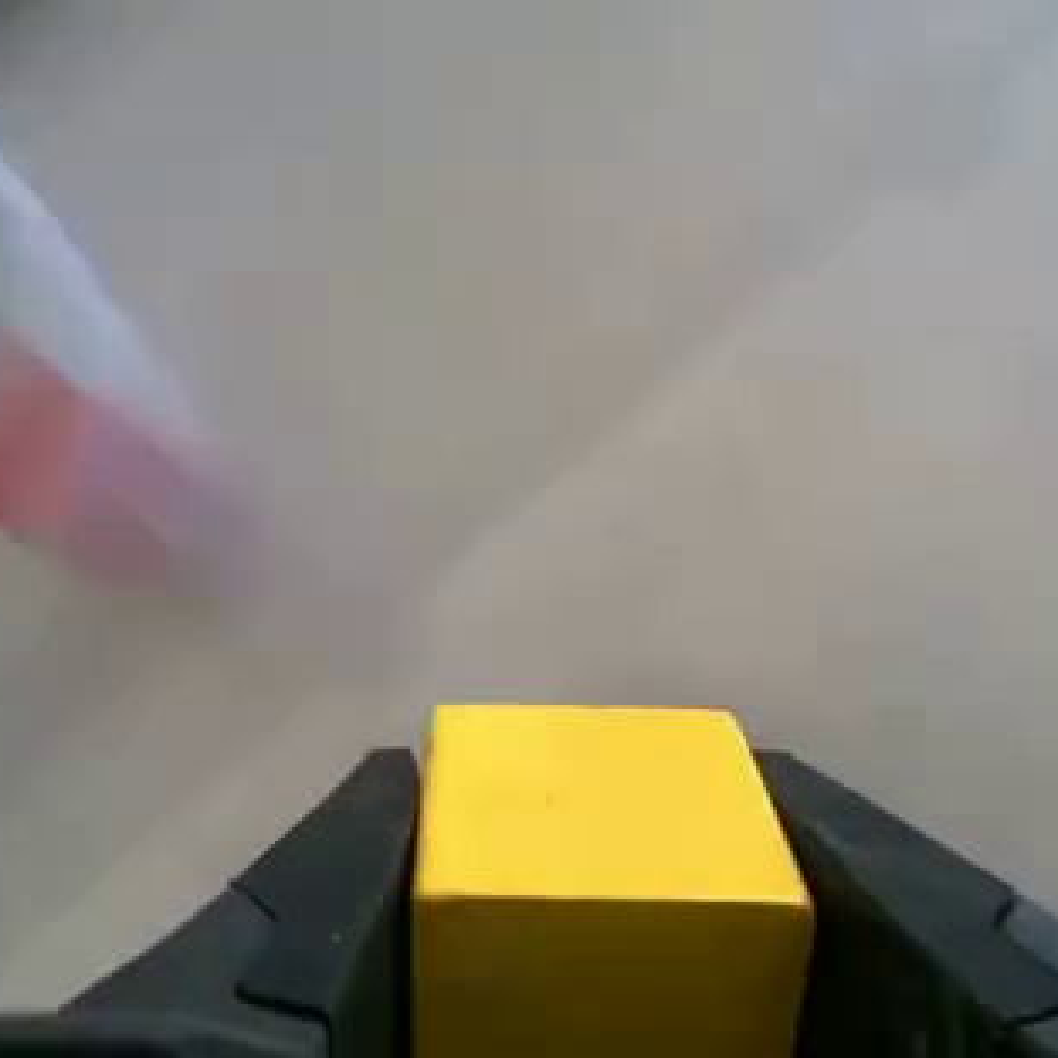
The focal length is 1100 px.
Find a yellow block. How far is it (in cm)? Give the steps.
Pixel: (598, 924)
Opposite edges: (412, 946), (812, 946)
Apparent size = 812 - 412 = 400 px
Actual size ≈ 2.8 cm
Depth = focal length * actual size / apparent size = 1100 * 2.8 / 400 = 7.7 cm
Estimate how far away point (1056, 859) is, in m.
0.202
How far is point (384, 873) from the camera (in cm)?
7.9
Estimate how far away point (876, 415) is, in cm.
21.6
